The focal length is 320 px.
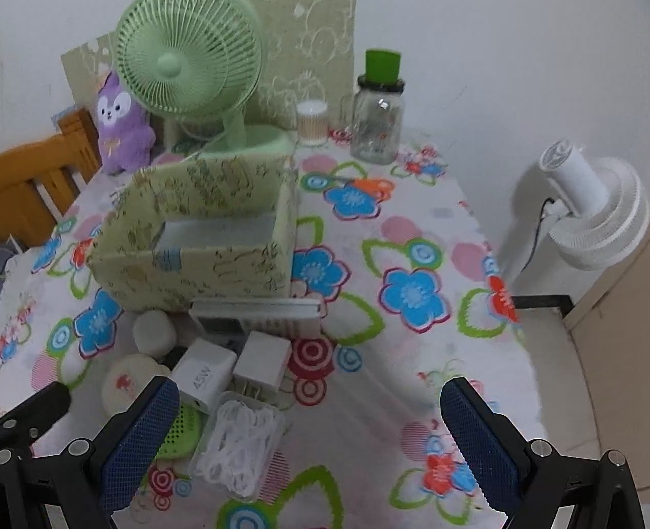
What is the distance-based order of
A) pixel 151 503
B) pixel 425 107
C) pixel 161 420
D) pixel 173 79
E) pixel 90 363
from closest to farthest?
1. pixel 161 420
2. pixel 151 503
3. pixel 90 363
4. pixel 173 79
5. pixel 425 107

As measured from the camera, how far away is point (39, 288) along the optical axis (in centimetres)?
33.3

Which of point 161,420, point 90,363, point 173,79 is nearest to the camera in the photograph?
point 161,420

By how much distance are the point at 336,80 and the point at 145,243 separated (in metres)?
0.437

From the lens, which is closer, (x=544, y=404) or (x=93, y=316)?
(x=93, y=316)

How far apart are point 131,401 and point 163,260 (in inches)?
5.31

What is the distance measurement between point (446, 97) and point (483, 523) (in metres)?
0.671

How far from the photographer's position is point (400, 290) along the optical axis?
1.100 ft

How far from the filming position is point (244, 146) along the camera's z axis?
500 mm

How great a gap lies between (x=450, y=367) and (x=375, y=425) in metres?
0.094

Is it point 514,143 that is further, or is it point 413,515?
point 514,143

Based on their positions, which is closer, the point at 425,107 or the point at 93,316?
the point at 93,316

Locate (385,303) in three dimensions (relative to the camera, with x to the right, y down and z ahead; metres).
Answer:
(0.063, 0.040, 0.324)

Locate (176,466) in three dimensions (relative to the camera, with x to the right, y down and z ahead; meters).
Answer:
(-0.128, 0.173, 0.210)

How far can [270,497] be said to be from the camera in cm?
20.0

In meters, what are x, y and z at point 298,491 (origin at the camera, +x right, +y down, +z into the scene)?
(-0.020, 0.180, 0.205)

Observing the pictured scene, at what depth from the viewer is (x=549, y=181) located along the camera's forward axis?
509mm

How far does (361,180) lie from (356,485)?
0.400 m

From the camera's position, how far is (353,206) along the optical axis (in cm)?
42.5

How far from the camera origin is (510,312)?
1.040 feet

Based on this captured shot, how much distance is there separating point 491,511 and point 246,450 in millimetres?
222

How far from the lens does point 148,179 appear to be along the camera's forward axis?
342mm

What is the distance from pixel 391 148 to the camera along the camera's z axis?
0.473m
